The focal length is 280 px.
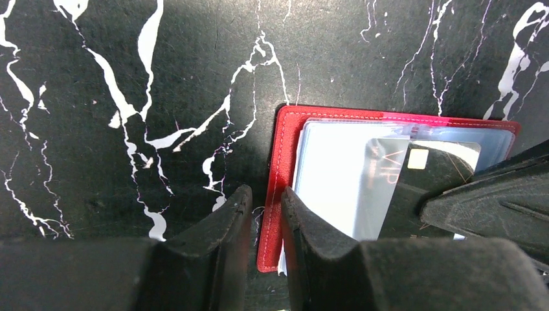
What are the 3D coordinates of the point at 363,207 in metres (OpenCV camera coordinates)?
(0.055, 0.029, 0.162)

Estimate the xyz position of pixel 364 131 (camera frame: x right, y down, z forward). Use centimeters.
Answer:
(5.0, -1.4, 14.7)

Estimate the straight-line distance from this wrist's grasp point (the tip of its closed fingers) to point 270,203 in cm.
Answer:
0.9

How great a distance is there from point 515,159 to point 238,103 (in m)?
0.139

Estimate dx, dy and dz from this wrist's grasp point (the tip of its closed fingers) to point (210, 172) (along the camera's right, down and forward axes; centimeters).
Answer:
(-2.7, -1.0, -0.9)

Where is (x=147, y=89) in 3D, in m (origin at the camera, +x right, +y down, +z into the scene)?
(-0.051, -0.029, 0.117)

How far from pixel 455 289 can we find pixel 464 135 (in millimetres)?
172

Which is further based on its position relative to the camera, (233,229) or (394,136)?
(394,136)

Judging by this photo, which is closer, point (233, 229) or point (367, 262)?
point (367, 262)

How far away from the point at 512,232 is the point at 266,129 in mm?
131

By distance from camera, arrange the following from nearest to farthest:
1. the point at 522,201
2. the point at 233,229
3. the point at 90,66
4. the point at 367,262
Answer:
the point at 367,262, the point at 233,229, the point at 90,66, the point at 522,201

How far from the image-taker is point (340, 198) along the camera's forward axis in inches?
6.28

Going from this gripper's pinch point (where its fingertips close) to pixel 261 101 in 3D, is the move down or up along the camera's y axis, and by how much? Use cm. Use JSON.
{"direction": "up", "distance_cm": 4.4}

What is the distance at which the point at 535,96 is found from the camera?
0.569 ft

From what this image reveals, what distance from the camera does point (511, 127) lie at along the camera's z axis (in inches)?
7.01

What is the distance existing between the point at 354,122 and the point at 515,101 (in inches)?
4.42

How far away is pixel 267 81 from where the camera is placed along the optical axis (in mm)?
128

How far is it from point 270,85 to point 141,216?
9.2 cm

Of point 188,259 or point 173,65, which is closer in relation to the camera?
point 188,259

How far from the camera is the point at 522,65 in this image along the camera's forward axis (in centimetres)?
16.0

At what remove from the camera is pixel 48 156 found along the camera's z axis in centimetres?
11.8

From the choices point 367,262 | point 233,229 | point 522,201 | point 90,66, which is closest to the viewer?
point 367,262

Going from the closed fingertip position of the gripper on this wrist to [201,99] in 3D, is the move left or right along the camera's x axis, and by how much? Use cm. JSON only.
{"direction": "left", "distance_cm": 2.8}

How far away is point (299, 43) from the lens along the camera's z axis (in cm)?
12.5

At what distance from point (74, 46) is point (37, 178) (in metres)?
0.060

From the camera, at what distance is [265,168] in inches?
5.79

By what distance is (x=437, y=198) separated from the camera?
0.144m
